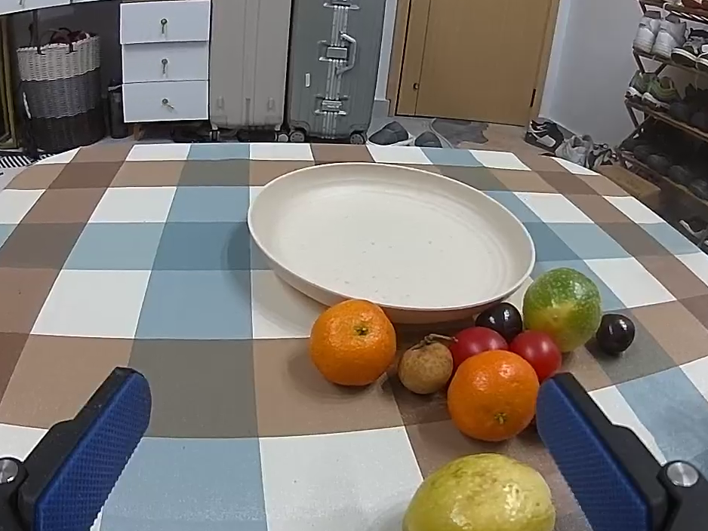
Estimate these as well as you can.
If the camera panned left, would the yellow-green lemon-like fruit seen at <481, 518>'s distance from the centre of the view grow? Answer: yes
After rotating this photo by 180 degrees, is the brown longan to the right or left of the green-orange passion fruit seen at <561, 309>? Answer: right
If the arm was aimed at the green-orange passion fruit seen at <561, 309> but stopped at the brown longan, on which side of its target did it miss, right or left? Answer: left
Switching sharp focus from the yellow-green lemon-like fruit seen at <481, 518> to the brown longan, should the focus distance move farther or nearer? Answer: farther
